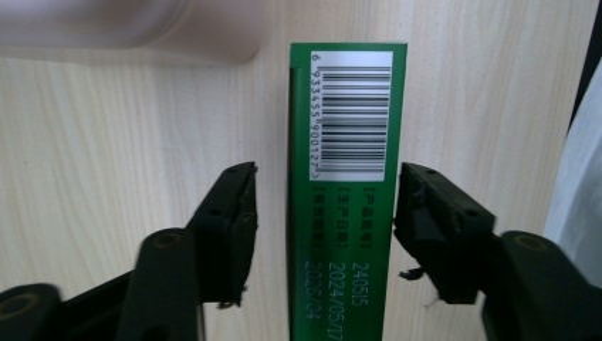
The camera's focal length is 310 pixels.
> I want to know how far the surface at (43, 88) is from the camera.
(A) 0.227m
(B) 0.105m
(A) 0.227m
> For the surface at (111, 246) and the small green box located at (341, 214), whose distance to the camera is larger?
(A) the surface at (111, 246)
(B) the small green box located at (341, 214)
(A) the surface at (111, 246)
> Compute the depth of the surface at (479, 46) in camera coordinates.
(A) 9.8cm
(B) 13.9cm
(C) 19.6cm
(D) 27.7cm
(C) 19.6cm
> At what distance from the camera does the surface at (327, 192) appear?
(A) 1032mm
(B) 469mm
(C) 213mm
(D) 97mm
(D) 97mm
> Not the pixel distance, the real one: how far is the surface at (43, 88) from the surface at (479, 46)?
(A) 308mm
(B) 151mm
(A) 308mm
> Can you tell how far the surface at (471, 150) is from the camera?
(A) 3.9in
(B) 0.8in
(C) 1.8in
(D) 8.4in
(D) 8.4in
